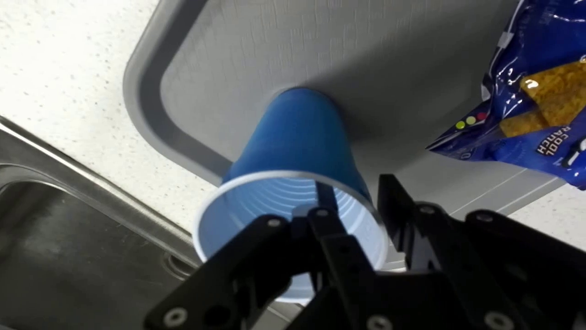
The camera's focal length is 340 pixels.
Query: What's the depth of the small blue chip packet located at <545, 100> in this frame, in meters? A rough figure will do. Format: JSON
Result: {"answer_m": 0.18}
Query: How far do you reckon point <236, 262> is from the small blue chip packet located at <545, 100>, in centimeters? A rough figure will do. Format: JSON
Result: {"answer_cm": 19}
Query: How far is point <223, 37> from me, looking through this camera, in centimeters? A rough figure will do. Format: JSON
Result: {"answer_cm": 21}
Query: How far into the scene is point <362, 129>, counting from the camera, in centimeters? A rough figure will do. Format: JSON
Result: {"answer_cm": 24}
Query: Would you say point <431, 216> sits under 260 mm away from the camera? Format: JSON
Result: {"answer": true}
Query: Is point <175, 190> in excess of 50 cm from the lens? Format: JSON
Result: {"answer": false}
